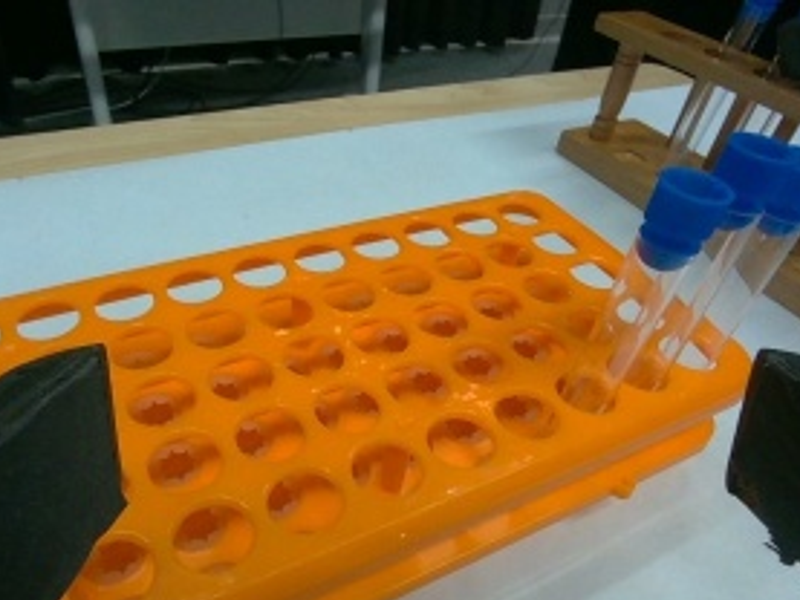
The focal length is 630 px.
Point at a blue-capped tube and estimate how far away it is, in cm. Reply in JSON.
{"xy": [694, 197], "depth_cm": 13.3}
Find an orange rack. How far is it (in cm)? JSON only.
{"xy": [356, 442], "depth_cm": 16.4}
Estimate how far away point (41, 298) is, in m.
0.20
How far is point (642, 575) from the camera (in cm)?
19.6
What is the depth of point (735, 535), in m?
0.21
